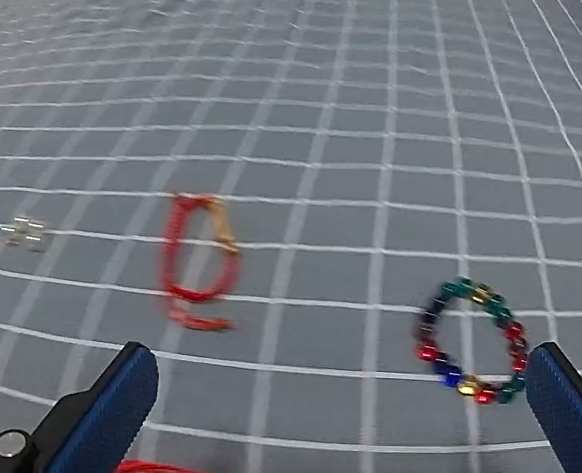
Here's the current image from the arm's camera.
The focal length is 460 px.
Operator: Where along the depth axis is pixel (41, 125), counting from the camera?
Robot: 35.5 cm from the camera.
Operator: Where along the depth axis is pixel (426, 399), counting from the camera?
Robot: 19.7 cm from the camera.
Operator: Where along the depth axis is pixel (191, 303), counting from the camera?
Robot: 23.4 cm from the camera.
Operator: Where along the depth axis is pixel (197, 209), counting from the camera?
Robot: 27.8 cm from the camera.
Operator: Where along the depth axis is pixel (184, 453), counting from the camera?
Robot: 18.6 cm from the camera.
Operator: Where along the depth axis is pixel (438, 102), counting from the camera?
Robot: 35.0 cm from the camera.
